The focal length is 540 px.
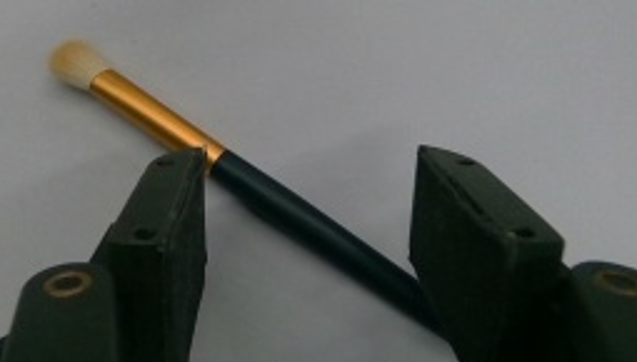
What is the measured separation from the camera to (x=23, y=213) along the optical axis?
0.114 m

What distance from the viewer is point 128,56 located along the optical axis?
13.2 cm

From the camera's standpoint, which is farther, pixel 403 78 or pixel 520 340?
pixel 403 78

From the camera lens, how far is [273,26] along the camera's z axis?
0.463ft

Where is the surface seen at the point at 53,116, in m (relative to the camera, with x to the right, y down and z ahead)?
(-0.064, -0.016, 0.124)

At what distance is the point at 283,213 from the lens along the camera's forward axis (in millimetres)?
118

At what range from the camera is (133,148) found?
4.86 inches

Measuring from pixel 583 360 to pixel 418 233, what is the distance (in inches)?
1.59

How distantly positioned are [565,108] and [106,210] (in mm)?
115

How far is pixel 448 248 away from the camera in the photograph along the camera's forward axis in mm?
88

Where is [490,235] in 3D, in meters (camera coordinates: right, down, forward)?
(0.023, 0.007, 0.076)

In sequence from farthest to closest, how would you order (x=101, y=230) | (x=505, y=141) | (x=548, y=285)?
1. (x=505, y=141)
2. (x=101, y=230)
3. (x=548, y=285)

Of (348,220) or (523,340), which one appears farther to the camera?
(348,220)

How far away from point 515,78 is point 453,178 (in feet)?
0.225

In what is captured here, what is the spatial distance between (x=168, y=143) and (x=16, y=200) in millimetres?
36

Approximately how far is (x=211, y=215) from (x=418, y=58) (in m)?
0.068

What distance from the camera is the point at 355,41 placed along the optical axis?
0.143 m

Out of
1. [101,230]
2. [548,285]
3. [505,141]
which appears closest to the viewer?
[548,285]

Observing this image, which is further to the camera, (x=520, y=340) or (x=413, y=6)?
(x=413, y=6)

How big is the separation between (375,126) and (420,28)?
33 millimetres

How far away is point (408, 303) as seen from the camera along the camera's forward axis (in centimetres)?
11.7

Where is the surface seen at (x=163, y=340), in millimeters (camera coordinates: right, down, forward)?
(-20, 21, 70)

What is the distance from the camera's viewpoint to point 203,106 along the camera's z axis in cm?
13.0
